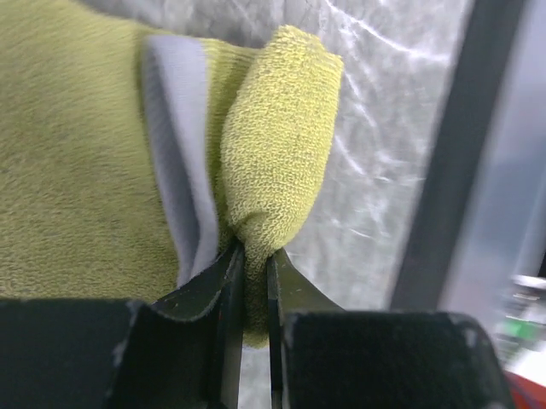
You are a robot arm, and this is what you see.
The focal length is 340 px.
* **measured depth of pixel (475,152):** 323 mm
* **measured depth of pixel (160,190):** 116 mm
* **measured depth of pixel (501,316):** 603 mm
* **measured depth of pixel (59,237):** 101 mm
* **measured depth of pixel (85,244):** 106 mm
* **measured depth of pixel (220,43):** 115 mm
